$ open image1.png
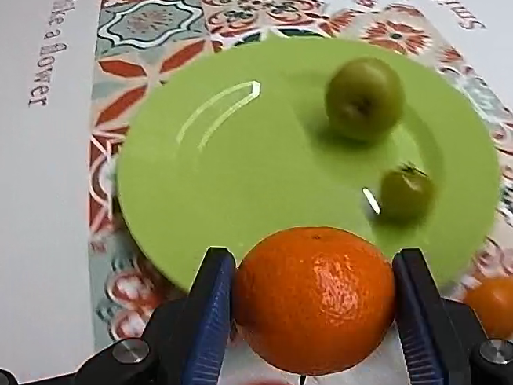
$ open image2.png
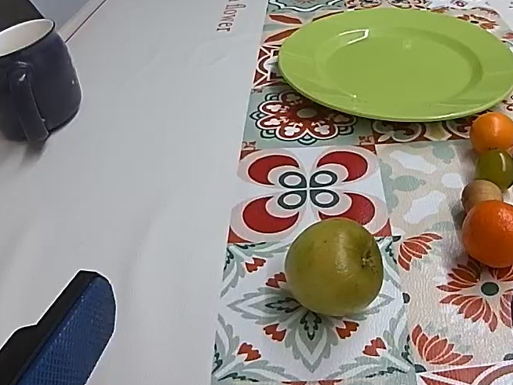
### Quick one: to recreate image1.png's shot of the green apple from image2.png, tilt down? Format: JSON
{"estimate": "yes"}

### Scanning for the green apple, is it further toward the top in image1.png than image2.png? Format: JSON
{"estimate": "yes"}

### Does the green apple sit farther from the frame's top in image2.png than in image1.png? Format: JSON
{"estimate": "yes"}

